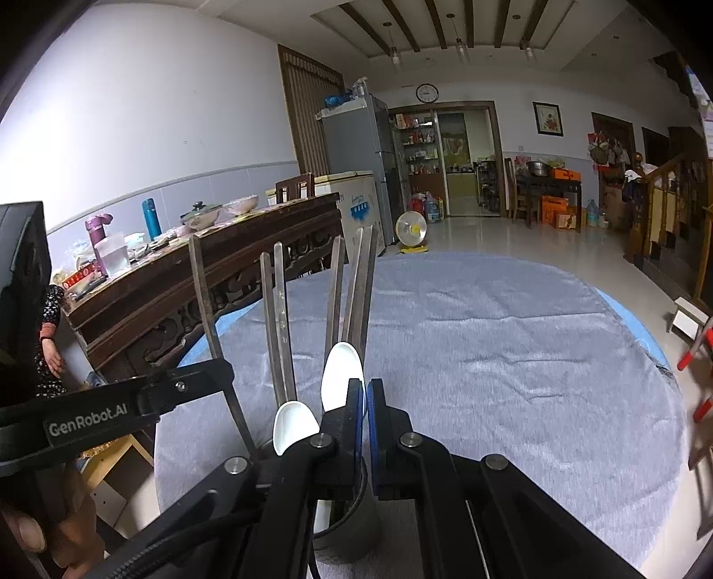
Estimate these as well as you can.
depth of the tiled floor near (513, 236): 2.9 m
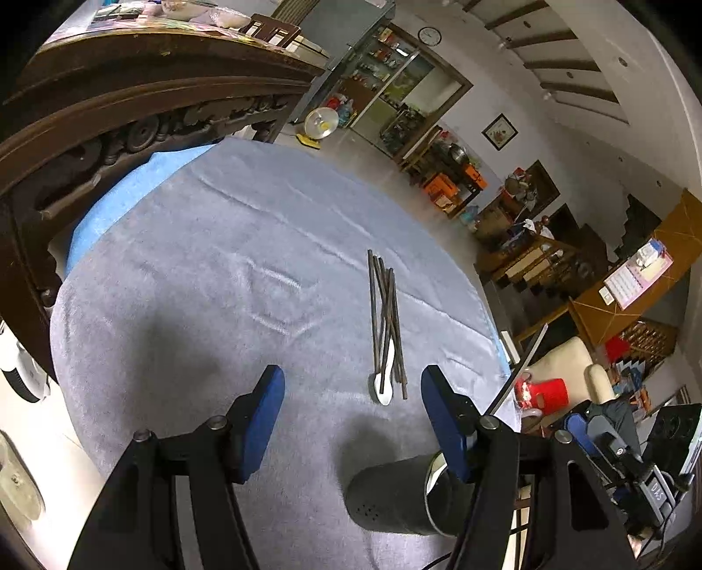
depth of pixel (386, 162): 3.7 m
